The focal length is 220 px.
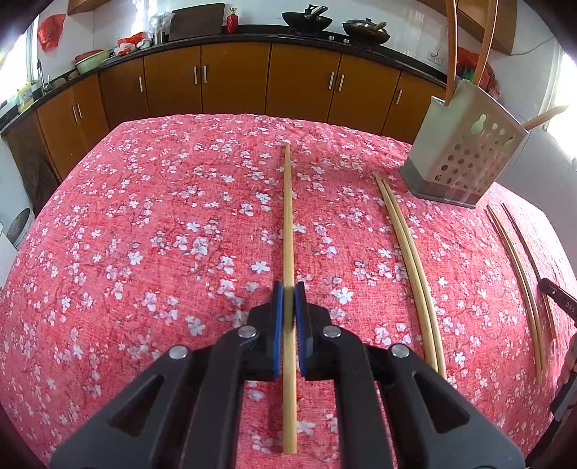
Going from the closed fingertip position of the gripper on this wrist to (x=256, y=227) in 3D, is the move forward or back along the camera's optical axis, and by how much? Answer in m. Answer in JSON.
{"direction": "forward", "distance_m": 0.028}

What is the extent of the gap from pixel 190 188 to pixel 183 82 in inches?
48.72

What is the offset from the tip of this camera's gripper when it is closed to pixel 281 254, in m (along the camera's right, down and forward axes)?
(-0.004, -0.022, 0.016)

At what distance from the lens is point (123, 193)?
165 millimetres

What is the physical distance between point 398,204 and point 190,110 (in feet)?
4.405

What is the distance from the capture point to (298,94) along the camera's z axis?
42.21 inches

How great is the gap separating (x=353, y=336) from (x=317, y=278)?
6.5 centimetres

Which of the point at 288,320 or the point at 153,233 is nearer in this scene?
the point at 288,320

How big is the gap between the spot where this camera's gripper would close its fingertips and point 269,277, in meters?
0.015

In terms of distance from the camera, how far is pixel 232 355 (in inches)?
2.53

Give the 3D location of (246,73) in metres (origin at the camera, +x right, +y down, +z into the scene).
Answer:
(-0.222, -0.877, 0.953)

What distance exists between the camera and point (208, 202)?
0.169 meters

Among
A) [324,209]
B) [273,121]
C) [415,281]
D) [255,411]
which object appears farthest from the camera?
[273,121]

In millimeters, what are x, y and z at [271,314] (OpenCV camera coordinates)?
(-7, 34, 92)

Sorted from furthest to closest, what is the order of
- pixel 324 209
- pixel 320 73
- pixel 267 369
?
1. pixel 320 73
2. pixel 324 209
3. pixel 267 369

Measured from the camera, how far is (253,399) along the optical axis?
0.291 ft

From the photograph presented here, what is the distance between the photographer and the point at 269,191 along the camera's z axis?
0.607 ft

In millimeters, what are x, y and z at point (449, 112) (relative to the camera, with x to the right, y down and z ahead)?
(152, -116, 143)

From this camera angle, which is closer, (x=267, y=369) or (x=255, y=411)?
(x=267, y=369)

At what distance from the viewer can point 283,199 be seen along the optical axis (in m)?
0.181

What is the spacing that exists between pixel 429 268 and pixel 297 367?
0.129m

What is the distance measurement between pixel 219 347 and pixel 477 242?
0.269 m

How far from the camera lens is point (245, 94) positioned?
105.5 cm

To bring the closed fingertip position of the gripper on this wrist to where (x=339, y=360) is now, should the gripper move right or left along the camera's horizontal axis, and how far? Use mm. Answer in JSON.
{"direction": "right", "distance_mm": 17}

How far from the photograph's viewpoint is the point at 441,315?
128 mm

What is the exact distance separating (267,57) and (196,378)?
128.9cm

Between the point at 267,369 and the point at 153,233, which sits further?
the point at 153,233
